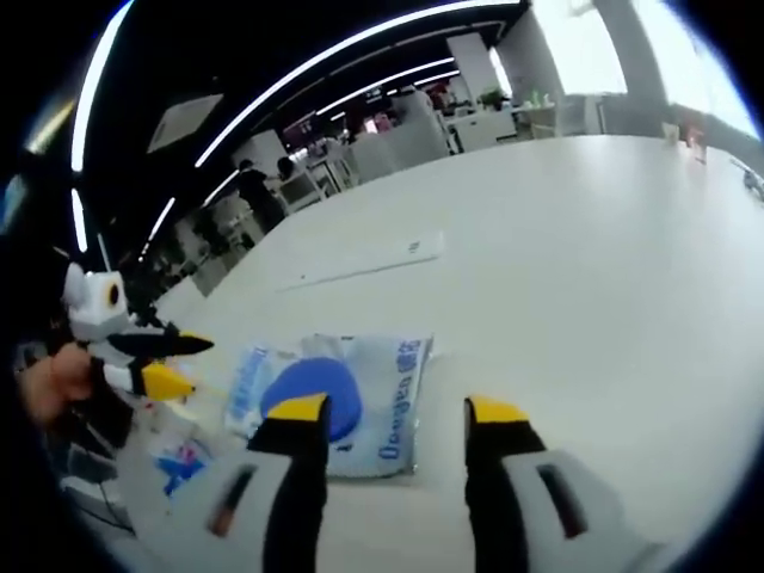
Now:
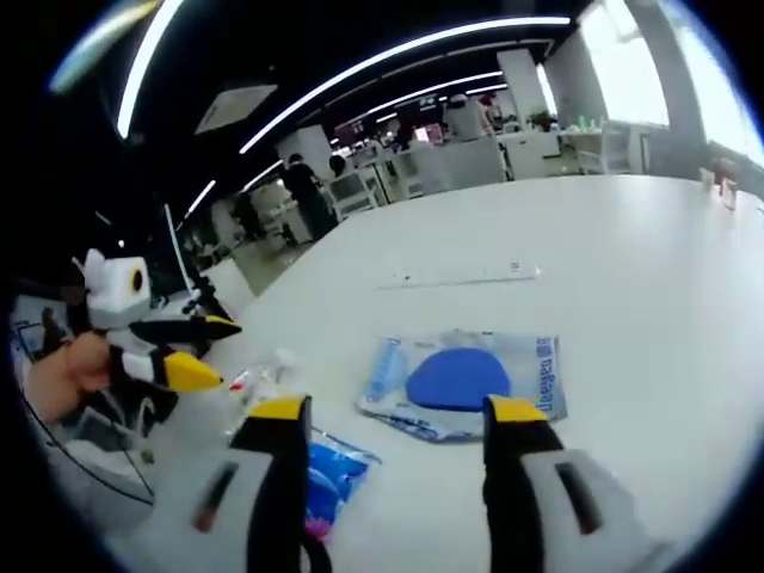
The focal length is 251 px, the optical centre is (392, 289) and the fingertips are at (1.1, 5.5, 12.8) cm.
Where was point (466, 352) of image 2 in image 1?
[318, 363]
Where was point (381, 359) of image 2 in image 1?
[241, 373]
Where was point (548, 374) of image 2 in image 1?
[403, 400]
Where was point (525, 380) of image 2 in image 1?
[377, 403]
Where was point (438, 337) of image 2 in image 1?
[299, 345]
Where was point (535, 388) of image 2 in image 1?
[386, 417]
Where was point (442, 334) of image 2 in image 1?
[302, 342]
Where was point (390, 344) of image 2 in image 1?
[256, 355]
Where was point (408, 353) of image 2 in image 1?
[272, 365]
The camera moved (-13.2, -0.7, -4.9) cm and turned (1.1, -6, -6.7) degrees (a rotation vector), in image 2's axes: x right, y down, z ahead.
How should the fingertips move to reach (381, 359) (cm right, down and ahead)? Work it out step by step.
In image 1: (241, 373)
Lens distortion: too large to triangulate
Depth by eye ≈ 29.1 cm
Right of the camera ≈ -1.3 cm
Down from the camera ≈ 8.3 cm
From the fingertips = (right, down, depth) - fingertips = (-1.3, 8.3, 29.1) - (1.1, 5.5, 12.8) = (-2.4, 2.8, 16.3) cm
Would closing now pinch that exact spot? no
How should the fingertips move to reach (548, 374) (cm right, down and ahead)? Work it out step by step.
In image 1: (403, 400)
Lens distortion: too large to triangulate
Depth by eye ≈ 19.3 cm
Right of the camera ≈ 14.6 cm
Down from the camera ≈ 7.9 cm
From the fingertips = (right, down, depth) - fingertips = (14.6, 7.9, 19.3) - (1.1, 5.5, 12.8) = (13.5, 2.4, 6.5) cm
Would closing now pinch that exact spot? no
